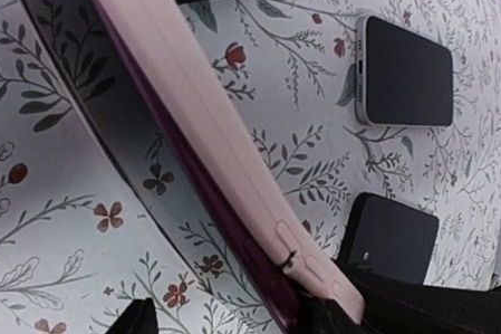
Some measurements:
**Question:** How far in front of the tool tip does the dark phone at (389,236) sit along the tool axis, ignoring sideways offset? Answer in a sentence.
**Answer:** Projected onto the approach axis, the distance from the fingertips to the dark phone at (389,236) comes to 0.129 m.

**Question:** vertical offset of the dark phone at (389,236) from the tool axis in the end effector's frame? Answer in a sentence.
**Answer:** The up/down offset of the dark phone at (389,236) from the tool axis, in the gripper's own frame, is 0.093 m down.

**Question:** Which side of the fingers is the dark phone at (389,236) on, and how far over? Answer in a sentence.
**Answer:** Centering the tool tip on the dark phone at (389,236) calls for a sideways translation of 0.112 m right.

